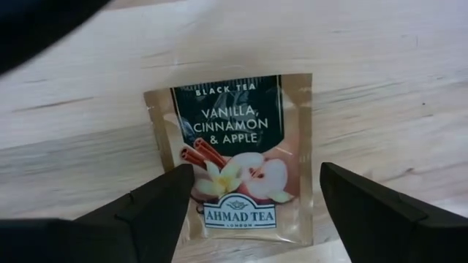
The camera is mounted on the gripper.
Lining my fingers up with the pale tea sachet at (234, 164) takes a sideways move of 1 centimetre left.
